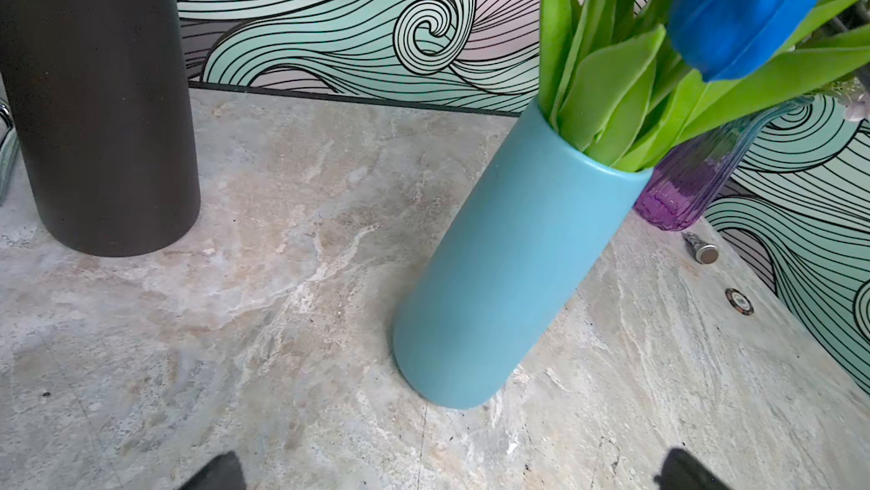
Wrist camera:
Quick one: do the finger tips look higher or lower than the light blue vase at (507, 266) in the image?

lower

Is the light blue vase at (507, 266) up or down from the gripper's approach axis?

down

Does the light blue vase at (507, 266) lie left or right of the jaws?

right

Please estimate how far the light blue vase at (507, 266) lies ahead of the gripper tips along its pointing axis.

~14.0 cm

